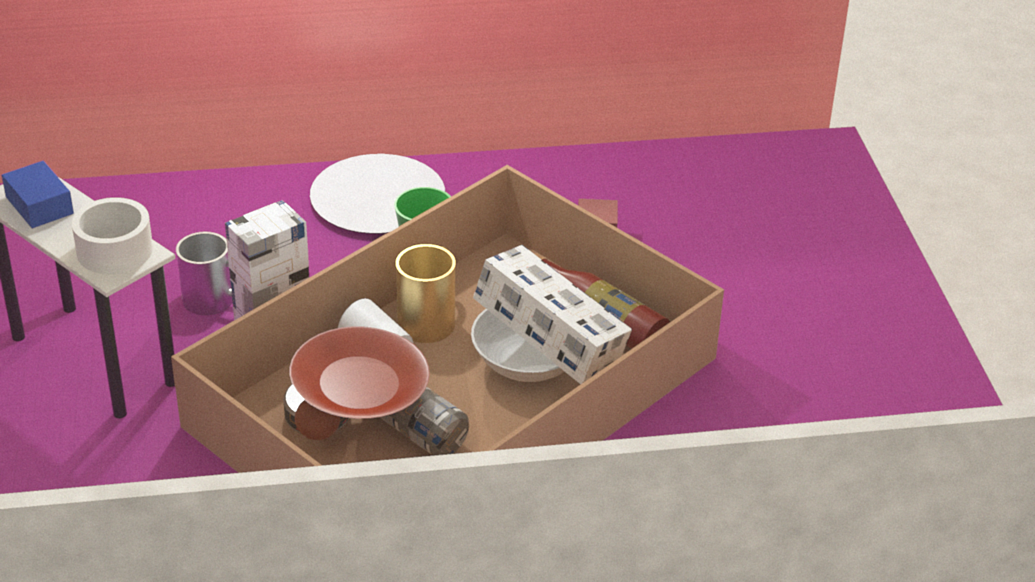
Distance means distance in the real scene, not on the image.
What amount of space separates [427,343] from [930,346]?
0.69 m

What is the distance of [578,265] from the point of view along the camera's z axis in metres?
2.56

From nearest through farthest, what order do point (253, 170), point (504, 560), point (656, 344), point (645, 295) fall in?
point (504, 560) < point (656, 344) < point (645, 295) < point (253, 170)

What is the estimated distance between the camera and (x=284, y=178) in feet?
9.04

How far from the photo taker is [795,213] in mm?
2716

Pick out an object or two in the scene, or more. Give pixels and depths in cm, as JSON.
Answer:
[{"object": "block", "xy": [38, 194], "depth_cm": 226.8}]

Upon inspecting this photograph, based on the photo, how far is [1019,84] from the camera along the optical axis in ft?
15.62

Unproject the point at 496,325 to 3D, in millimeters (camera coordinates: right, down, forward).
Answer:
(-29, 47, 2449)

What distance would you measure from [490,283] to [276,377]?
31.3 cm

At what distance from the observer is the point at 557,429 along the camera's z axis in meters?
2.22

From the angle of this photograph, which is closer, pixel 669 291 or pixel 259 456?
pixel 259 456

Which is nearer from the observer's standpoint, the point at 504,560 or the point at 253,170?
the point at 504,560

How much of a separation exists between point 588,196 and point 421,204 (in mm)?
281

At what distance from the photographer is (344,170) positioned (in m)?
2.76

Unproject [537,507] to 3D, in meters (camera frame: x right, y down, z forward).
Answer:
(0.021, 0.221, 1.833)

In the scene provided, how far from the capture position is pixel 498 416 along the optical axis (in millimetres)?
2346

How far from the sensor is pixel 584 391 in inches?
87.59

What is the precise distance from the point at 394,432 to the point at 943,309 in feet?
2.65
